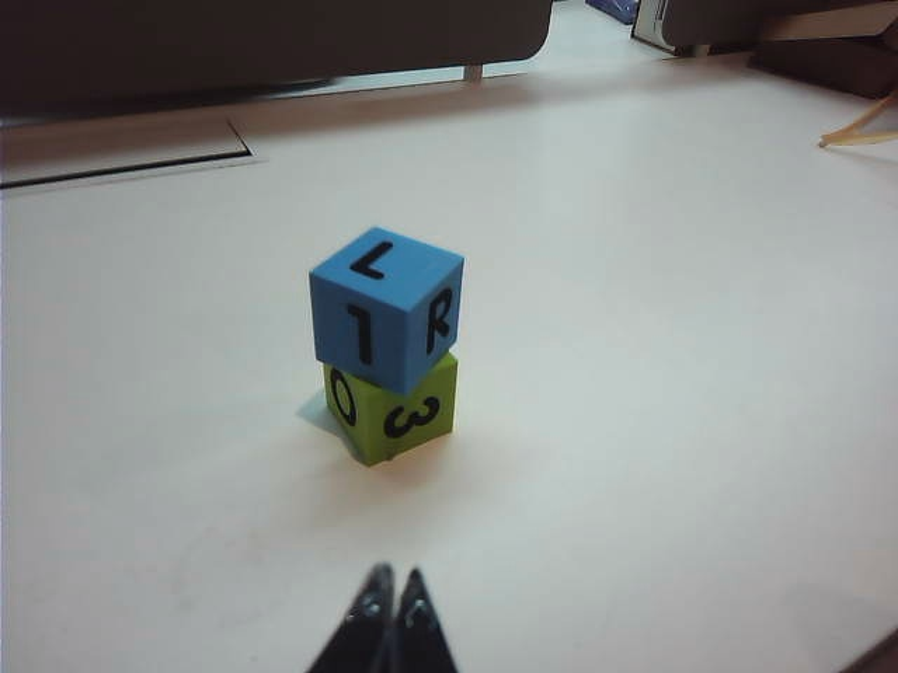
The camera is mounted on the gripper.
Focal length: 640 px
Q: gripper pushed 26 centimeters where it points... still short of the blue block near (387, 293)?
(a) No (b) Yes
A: (a) No
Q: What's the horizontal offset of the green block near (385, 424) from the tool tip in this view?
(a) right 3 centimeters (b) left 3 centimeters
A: (b) left 3 centimeters
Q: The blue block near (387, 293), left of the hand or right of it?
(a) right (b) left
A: (b) left
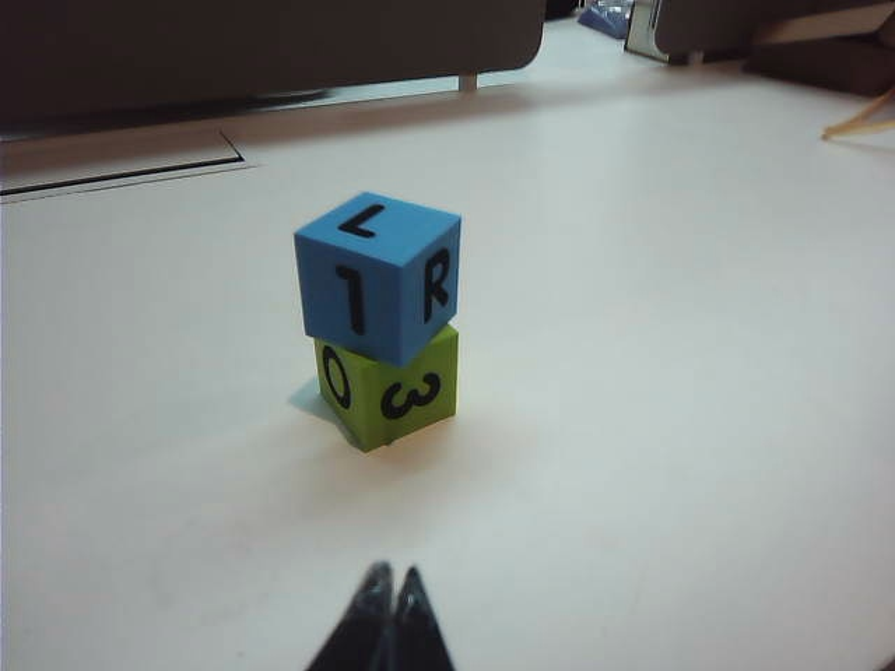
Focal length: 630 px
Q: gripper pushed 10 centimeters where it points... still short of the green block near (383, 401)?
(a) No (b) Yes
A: (b) Yes
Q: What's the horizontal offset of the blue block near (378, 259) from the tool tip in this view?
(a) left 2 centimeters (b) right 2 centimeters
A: (a) left 2 centimeters
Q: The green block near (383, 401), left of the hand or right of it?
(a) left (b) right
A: (a) left
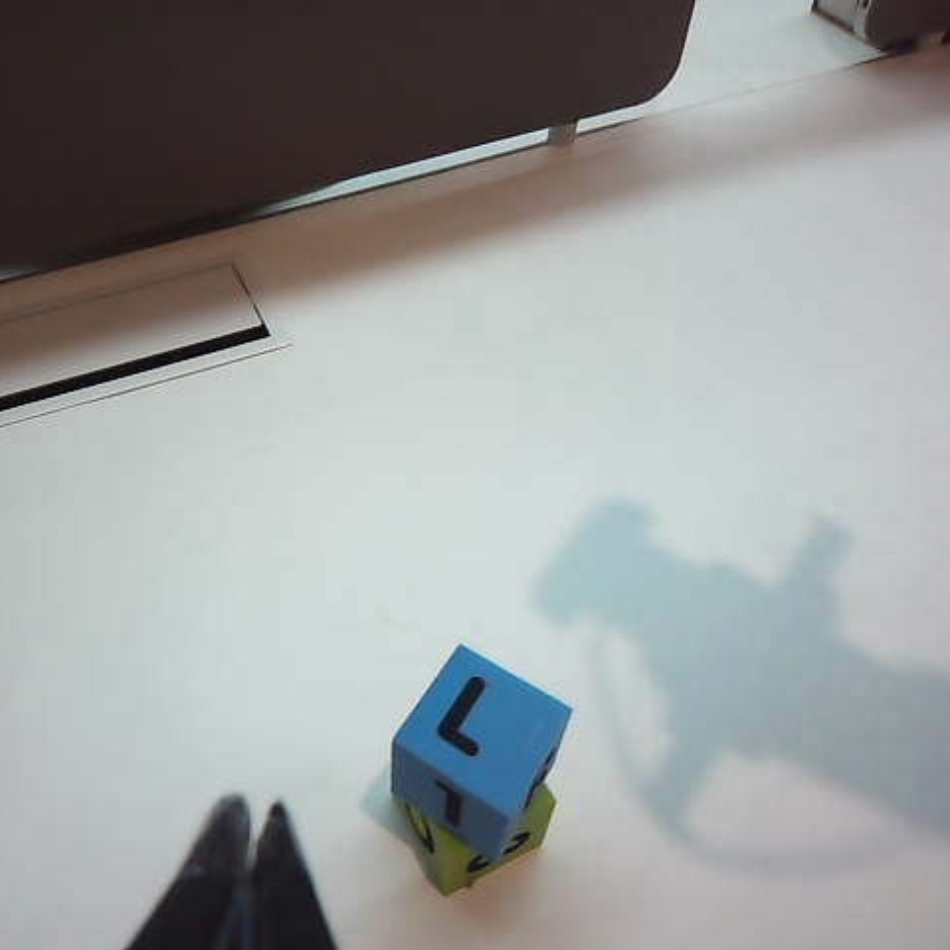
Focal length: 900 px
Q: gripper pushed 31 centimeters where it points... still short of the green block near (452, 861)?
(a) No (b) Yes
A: (a) No
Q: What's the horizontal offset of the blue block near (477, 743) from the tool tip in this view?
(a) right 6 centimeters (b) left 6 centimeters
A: (a) right 6 centimeters
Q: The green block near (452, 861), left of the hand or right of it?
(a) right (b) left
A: (a) right
